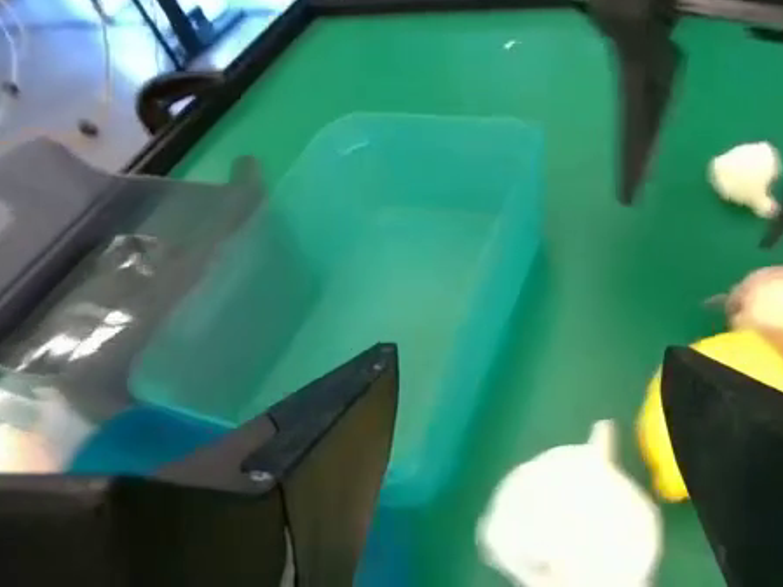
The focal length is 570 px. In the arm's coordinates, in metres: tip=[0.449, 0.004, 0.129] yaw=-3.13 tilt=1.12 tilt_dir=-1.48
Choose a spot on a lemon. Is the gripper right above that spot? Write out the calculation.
Lemon: pixel (736, 349)
Spot straight below the gripper: (554, 536)
Gap right in the picture ≈ 0.074 m
Gap up in the picture ≈ 0.063 m
Picture right, in the arm's axes = (cos(yaw), sin(yaw)) = (cos(-3.13), sin(-3.13)) = (-1.000, -0.012)
Picture up, in the arm's axes = (-sin(yaw), cos(yaw)) = (0.012, -1.000)
Move = gap right × picture right + gap up × picture up = 0.074 × (-1.000, -0.012) + 0.063 × (0.012, -1.000) = (-0.073, -0.064) m
New position = tip + move = (0.449, 0.004) + (-0.073, -0.064) = (0.376, -0.060) m
Length of the move = √((-0.073)² + (-0.064)²) = 0.097 m
Lined up (within 0.02 m)? 0.097 ≥ 0.02, so no
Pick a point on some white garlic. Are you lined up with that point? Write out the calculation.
White garlic: pixel (571, 523)
Spot straight below the gripper: (554, 536)
Gap right in the picture ≈ 0.005 m
Gap up in the picture ≈ 0.004 m
Picture right, in the arm's axes = (cos(yaw), sin(yaw)) = (cos(-3.13), sin(-3.13)) = (-1.000, -0.012)
Picture up, in the arm's axes = (-sin(yaw), cos(yaw)) = (0.012, -1.000)
Move = gap right × picture right + gap up × picture up = 0.005 × (-1.000, -0.012) + 0.004 × (0.012, -1.000) = (-0.005, -0.004) m
New position = tip + move = (0.449, 0.004) + (-0.005, -0.004) = (0.444, 0.000) m
Length of the move = √((-0.005)² + (-0.004)²) = 0.006 m
Lined up (within 0.02 m)? 0.006 < 0.02, so yes
